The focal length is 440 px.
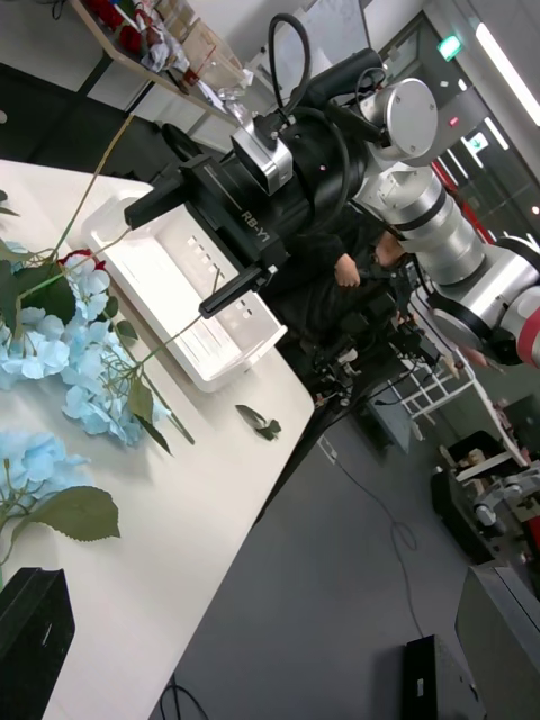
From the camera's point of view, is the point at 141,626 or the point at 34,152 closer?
the point at 141,626

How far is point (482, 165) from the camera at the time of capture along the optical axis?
4.798 m

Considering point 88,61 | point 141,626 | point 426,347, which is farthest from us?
point 88,61

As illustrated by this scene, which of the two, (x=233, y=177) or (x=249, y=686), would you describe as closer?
(x=233, y=177)

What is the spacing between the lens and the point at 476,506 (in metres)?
3.911

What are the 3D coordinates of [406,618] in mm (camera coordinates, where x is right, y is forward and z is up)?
(777, 2443, -1444)

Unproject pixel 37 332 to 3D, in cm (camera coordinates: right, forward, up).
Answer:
(-28.1, 53.7, 3.4)

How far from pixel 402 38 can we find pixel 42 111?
14.091 ft

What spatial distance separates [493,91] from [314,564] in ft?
16.420

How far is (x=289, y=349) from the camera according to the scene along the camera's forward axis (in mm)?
1245

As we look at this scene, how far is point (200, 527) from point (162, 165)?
3.349 metres

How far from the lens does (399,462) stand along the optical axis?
3.810m

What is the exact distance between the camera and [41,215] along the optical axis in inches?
28.69

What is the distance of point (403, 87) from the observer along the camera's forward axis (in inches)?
13.48

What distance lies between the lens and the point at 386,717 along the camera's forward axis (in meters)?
1.869

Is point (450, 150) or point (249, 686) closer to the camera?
point (249, 686)

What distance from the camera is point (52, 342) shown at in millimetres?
529

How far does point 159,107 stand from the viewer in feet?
11.862

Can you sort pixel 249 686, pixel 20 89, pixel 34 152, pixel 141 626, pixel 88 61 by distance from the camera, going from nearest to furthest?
1. pixel 141 626
2. pixel 249 686
3. pixel 34 152
4. pixel 20 89
5. pixel 88 61

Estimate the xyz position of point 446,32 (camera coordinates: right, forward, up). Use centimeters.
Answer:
(190.8, 466.4, 351.6)

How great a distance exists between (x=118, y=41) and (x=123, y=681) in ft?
6.952

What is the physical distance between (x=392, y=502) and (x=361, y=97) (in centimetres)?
321.7

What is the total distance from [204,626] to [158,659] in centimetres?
112.7
